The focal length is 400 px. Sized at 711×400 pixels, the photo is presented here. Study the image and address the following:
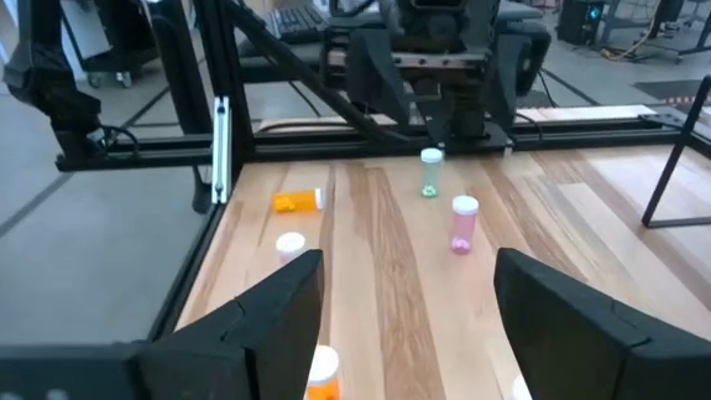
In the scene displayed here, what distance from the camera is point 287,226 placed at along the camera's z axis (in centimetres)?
49.6

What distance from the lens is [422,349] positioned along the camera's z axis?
34.1 centimetres

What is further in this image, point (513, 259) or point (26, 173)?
point (26, 173)

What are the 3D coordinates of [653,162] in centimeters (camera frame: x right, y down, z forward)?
(46.0, -5.7, 59.3)

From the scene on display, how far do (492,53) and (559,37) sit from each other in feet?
17.619

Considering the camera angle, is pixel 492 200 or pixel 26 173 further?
pixel 26 173

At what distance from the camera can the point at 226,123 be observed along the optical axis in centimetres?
57.8

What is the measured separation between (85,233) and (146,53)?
2.365m

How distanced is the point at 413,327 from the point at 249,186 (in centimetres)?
32.9

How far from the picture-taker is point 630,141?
2.110 feet

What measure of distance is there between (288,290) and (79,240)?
2182mm

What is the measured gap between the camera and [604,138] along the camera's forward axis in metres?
0.641

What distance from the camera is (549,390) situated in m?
0.078

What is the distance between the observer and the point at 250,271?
43.1 centimetres

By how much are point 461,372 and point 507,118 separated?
0.666ft

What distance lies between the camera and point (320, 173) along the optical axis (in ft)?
1.980

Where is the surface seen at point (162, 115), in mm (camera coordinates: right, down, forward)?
(-1476, -645, 3129)

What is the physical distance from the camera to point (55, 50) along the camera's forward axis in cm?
57.6

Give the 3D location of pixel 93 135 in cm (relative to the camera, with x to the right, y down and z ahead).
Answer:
(-40.8, -10.0, 63.9)

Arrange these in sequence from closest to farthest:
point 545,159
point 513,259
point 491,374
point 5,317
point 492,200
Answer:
point 513,259, point 491,374, point 492,200, point 545,159, point 5,317

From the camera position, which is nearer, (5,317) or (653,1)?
(5,317)

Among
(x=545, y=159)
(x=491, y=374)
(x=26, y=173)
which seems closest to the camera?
(x=491, y=374)

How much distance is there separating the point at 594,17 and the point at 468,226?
16.702 feet
